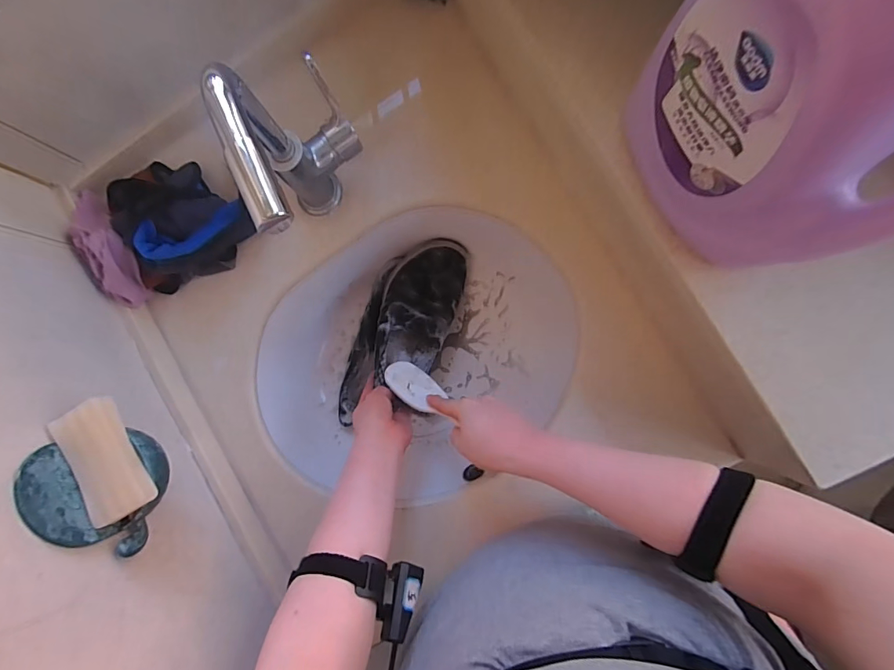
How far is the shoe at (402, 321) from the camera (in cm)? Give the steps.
Opposite edges: (420, 243), (350, 427)
True size across the line of sight: about 28.4 cm
Size in pixels = sqrt((420 - 350)^2 + (427 - 243)^2) = 197 px
Focal length: about 440 px
Depth = focal length * true size / size in pixels = 440 * 28.4 / 197 = 63.4 cm
